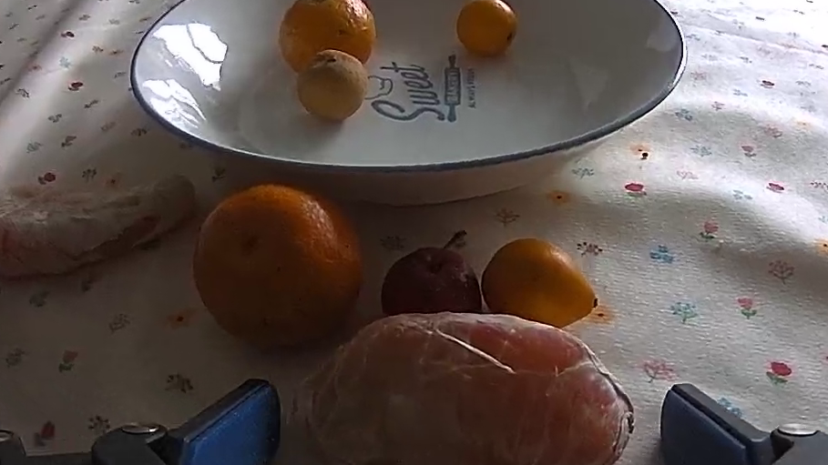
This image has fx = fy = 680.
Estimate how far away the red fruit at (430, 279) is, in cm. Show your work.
Real size ~ 2.4 cm
Edge pixels: (383, 281), (477, 278)
Size in pixels = sqrt((477 - 383)**2 + (281 - 278)**2) = 94 px
Depth = focal length * real size / size in pixels = 680 * 2.4 / 94 = 17.4 cm
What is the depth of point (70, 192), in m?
0.210
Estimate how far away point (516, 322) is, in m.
0.150
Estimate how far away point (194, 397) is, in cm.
15.8
